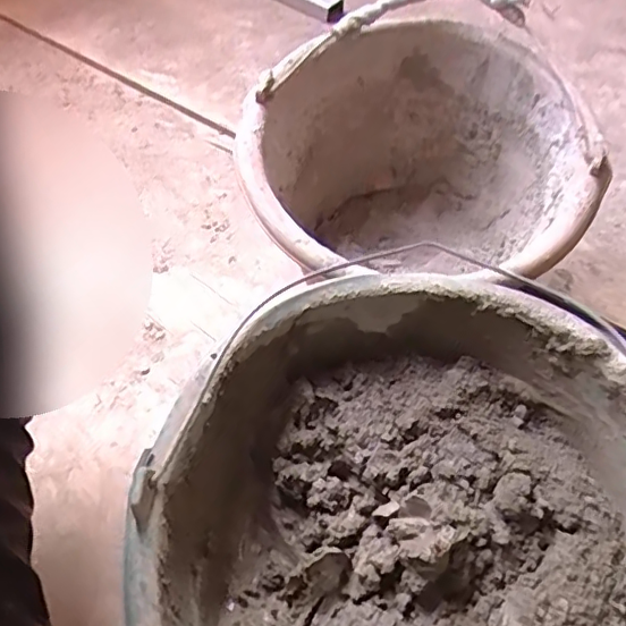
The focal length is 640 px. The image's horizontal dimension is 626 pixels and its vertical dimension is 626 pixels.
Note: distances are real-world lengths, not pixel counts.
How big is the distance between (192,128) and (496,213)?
362mm

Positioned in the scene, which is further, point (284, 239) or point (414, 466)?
point (284, 239)

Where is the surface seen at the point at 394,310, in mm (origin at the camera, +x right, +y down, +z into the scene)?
(47, -1, 364)

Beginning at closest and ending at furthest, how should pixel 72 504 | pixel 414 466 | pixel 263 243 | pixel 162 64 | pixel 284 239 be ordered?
pixel 414 466
pixel 284 239
pixel 72 504
pixel 263 243
pixel 162 64

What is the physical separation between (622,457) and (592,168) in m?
0.188

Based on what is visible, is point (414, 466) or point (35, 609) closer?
point (35, 609)

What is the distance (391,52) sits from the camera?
0.505 meters

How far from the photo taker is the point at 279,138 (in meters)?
0.487

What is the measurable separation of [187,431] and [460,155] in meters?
0.372

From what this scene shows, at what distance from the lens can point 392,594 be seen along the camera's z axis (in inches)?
12.28

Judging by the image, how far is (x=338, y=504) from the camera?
0.345 m

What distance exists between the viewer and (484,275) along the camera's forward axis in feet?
1.189

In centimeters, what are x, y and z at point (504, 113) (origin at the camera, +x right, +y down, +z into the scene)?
(15.1, -15.7, 50.9)

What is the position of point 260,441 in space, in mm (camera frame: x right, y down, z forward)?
(-30, 73, 358)

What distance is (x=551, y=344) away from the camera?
0.345 metres

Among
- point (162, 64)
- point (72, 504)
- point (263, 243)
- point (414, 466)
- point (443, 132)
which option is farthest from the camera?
point (162, 64)

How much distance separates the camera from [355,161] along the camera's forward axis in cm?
57.4

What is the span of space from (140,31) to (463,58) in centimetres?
51.0

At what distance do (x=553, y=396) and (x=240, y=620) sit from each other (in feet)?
0.688

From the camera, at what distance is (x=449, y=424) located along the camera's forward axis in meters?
0.354

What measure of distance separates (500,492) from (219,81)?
0.608m

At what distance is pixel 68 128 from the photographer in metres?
0.749

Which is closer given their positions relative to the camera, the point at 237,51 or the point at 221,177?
the point at 221,177
